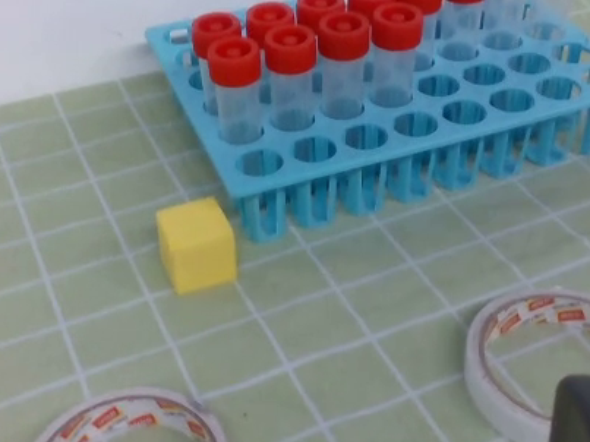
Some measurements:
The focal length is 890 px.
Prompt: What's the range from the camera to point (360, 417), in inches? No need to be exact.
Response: 18 in

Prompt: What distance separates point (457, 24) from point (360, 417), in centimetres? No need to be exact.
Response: 29 cm

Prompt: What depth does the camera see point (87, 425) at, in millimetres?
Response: 440 mm

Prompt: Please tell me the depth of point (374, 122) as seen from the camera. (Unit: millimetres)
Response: 567 mm

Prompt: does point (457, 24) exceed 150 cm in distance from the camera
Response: no

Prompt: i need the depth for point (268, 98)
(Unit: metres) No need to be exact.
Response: 0.57 m

